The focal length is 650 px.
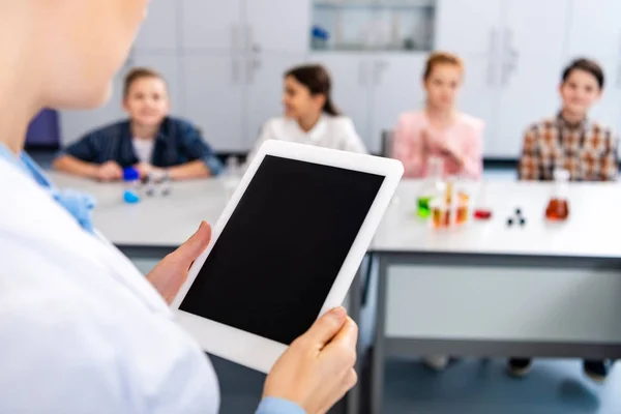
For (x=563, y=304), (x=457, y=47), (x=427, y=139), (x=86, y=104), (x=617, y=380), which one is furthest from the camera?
(x=457, y=47)

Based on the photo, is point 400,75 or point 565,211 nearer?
point 565,211

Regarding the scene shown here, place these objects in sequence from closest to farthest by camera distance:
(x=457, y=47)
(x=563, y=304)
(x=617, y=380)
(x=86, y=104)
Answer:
(x=86, y=104)
(x=563, y=304)
(x=617, y=380)
(x=457, y=47)

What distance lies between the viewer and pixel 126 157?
9.09 feet

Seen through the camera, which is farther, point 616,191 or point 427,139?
point 427,139

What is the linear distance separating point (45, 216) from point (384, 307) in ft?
4.91

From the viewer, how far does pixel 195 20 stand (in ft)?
16.7

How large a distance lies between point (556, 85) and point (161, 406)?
516cm

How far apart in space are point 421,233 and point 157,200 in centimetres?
93

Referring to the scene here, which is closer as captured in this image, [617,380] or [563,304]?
[563,304]

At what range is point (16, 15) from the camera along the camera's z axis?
22.0 inches

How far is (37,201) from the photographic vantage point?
19.4 inches

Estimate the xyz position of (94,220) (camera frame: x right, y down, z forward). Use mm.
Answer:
(-673, 44, 2016)

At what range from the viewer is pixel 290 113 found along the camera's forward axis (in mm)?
3062

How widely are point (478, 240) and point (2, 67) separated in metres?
1.52

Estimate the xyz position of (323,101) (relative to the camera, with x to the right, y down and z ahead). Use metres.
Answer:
(0.06, -0.50, 3.07)

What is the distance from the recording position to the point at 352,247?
673 mm

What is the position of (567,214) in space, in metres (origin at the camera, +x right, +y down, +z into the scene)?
(0.82, 0.02, 2.07)

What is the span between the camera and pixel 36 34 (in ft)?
1.90

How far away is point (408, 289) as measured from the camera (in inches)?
74.1

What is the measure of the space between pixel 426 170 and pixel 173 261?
1997mm

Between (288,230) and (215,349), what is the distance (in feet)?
0.50

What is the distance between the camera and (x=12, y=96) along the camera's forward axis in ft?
1.97
